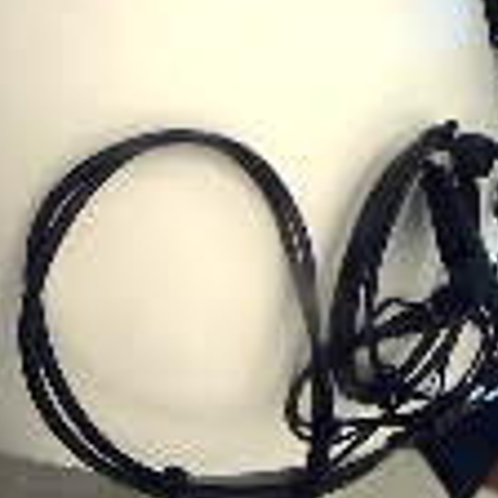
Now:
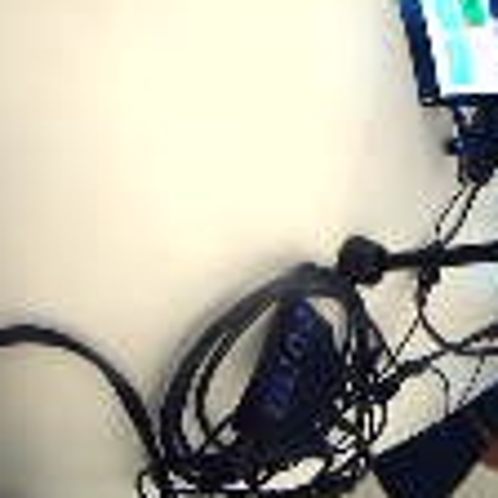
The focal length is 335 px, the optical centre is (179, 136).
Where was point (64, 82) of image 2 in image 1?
out of view
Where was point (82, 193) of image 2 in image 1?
out of view
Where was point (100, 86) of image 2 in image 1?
out of view
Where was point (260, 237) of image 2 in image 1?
[405, 96]
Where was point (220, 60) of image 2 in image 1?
out of view
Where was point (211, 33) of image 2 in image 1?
out of view
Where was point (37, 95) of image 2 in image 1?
out of view
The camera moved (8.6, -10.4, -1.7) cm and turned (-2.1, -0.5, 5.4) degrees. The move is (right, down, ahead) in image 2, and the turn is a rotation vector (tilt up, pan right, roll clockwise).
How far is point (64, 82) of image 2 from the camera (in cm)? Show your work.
Same point in image 1: out of view, so can't triangulate
Estimated depth ≈ 15.6 cm
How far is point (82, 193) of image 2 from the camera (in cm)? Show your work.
Same point in image 1: out of view, so can't triangulate
Estimated depth ≈ 15.7 cm
